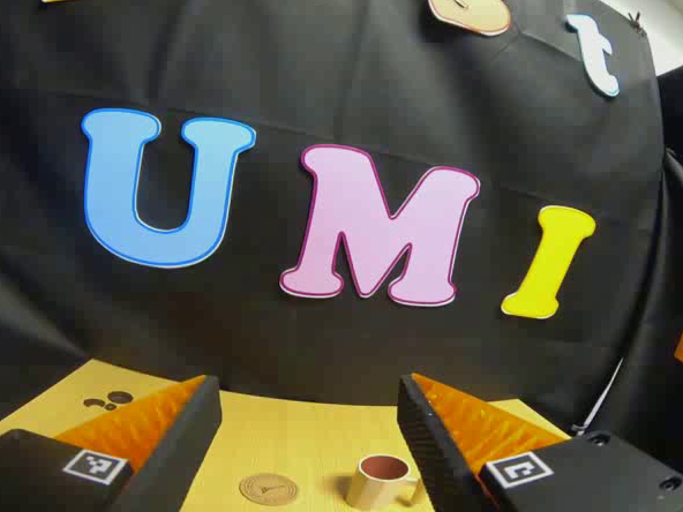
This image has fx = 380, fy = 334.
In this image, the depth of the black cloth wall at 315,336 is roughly 73.0 centimeters.
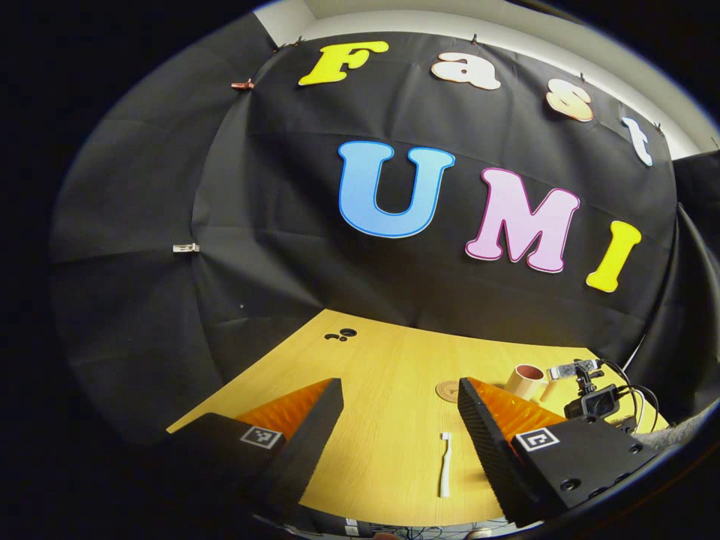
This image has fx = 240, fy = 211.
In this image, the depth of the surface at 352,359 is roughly 59.0 centimeters.
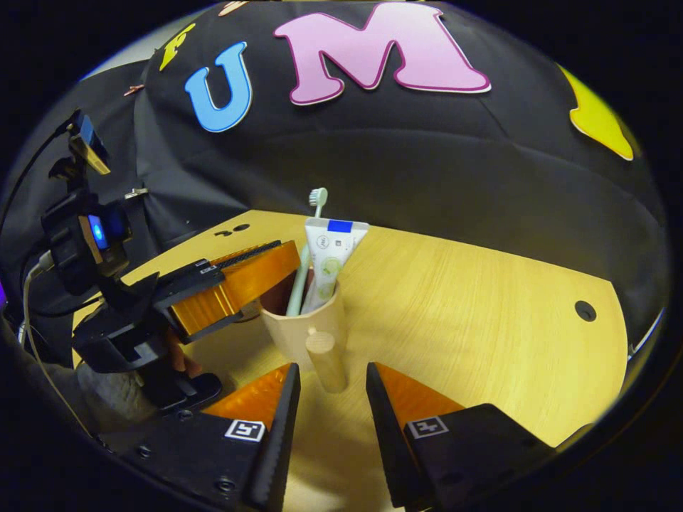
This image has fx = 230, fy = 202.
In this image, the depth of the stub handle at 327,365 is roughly 15.6 centimeters.
